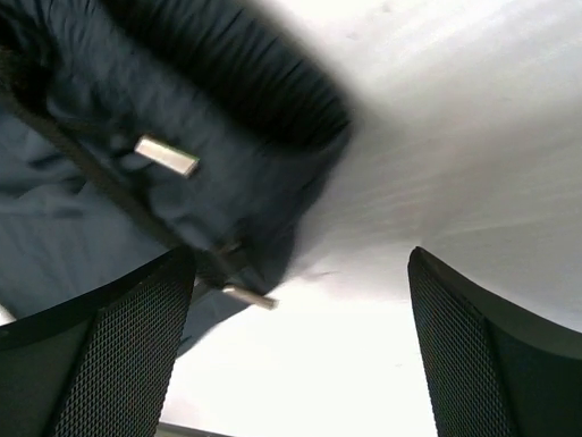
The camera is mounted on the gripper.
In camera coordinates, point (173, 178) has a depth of 18.4 cm.
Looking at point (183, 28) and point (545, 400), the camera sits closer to point (545, 400).
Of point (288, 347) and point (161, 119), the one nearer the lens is point (161, 119).
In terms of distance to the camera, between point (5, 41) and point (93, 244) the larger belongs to point (93, 244).
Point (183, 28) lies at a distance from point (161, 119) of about 3.5 cm.
